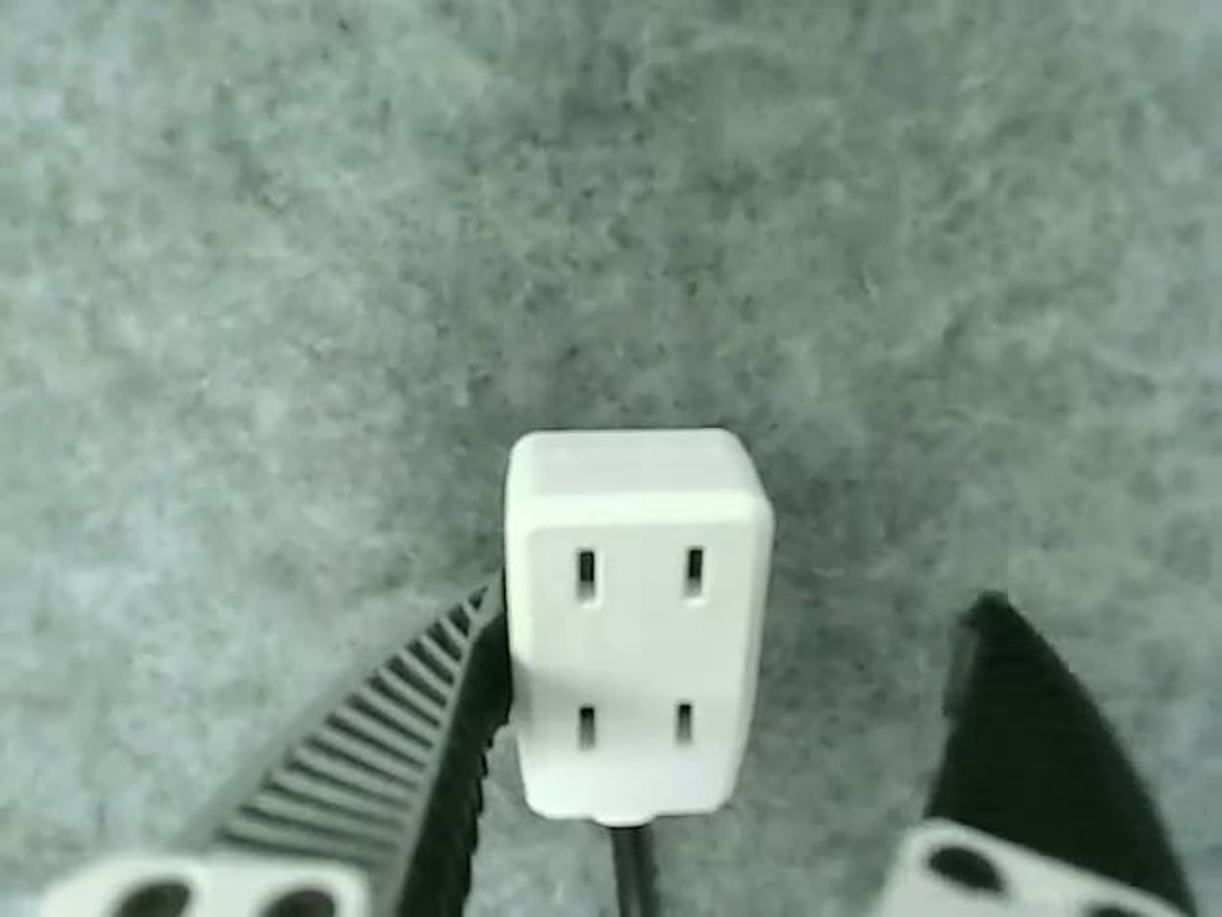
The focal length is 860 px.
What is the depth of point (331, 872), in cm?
7.0
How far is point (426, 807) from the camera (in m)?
0.08
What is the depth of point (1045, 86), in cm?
9.3
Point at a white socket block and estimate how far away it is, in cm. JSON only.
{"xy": [638, 530], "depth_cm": 8.7}
